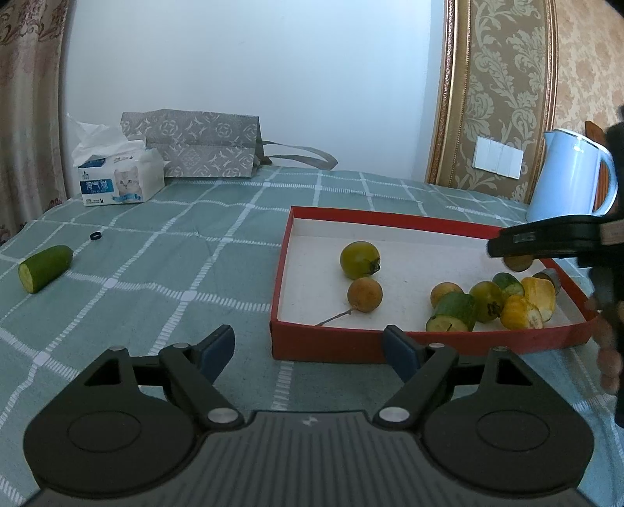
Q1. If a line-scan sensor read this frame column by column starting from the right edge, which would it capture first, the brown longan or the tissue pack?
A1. the brown longan

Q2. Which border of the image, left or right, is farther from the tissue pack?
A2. right

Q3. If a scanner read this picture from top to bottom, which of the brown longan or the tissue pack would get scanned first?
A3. the tissue pack

